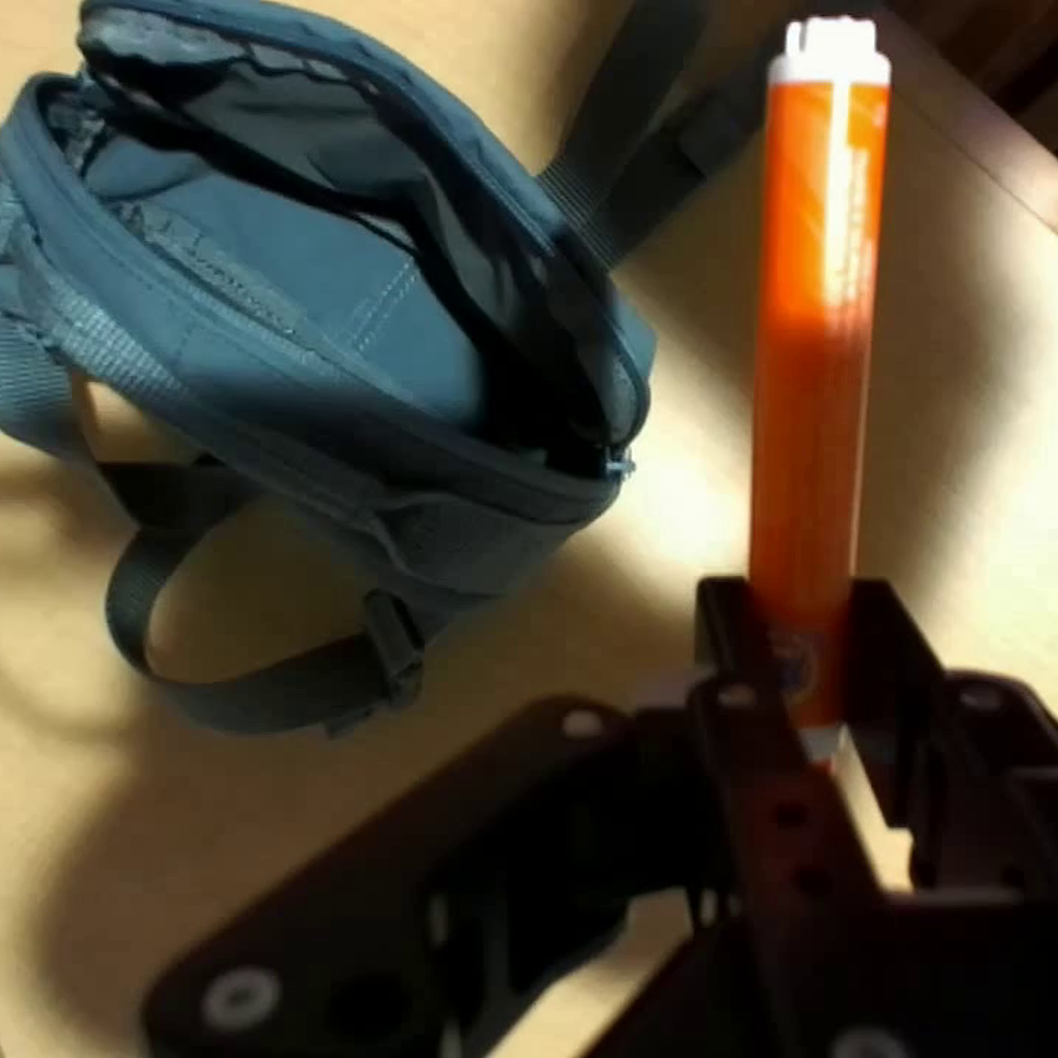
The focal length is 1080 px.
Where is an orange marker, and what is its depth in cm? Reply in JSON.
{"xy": [828, 93], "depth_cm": 14.4}
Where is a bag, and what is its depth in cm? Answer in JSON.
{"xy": [253, 237], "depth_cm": 39.6}
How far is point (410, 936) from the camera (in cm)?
9.0
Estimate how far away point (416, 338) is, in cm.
39.7
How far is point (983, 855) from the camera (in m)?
0.11
